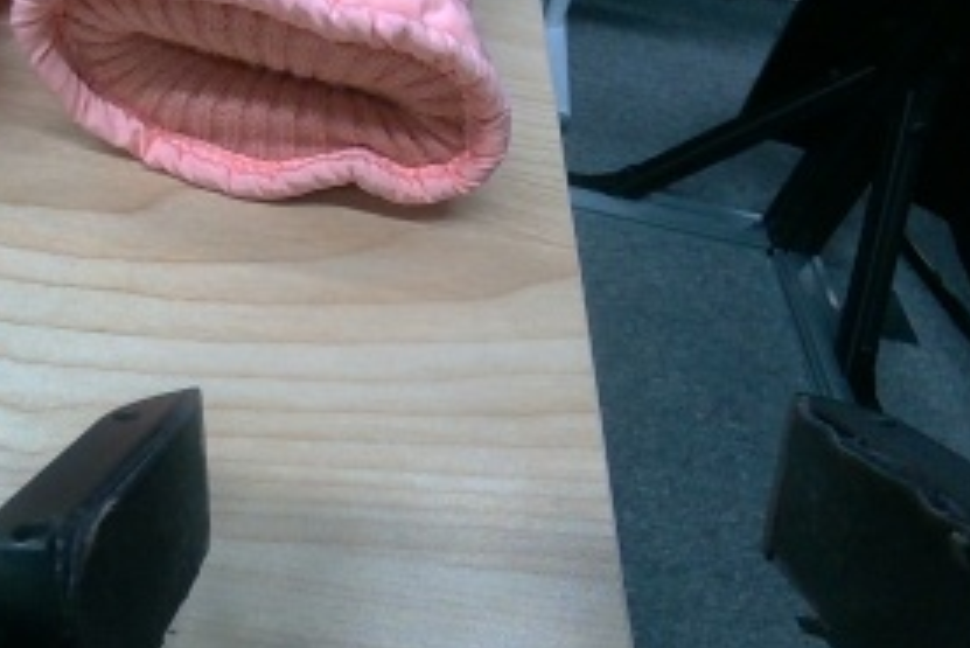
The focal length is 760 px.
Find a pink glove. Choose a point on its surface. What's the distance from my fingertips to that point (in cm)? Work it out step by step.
Where the fingertips would meet: at (471, 460), depth ≈ 11.2 cm
Pink glove: at (281, 89), depth ≈ 16.1 cm
Ahead = object depth - fingertip depth = 16.1 - 11.2 = 4.9 cm
Right of the fingertips ≈ -3.6 cm
Down from the fingertips ≈ -7.5 cm
Total distance = √(ahead² + right² + down²) = √(4.9² + (-3.6)² + (-7.5)²) = 9.7 cm
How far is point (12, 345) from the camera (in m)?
0.136
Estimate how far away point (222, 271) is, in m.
0.156
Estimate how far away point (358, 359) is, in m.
0.149
